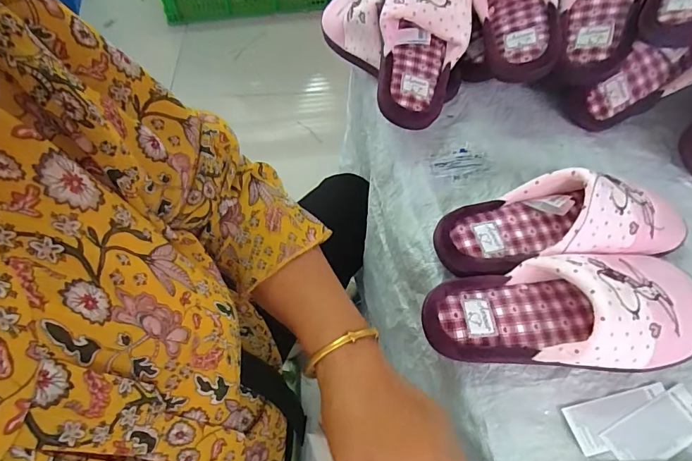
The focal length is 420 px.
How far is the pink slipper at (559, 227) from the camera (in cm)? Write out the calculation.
Edges: (433, 243), (677, 215)
Actual size across the line of sight ≈ 23.7 cm
Size in pixels = √((677 - 433)² + (243 - 215)²) = 246 px
Distance = focal length × actual size / size in pixels = 420 × 23.7 / 246 = 40.5 cm
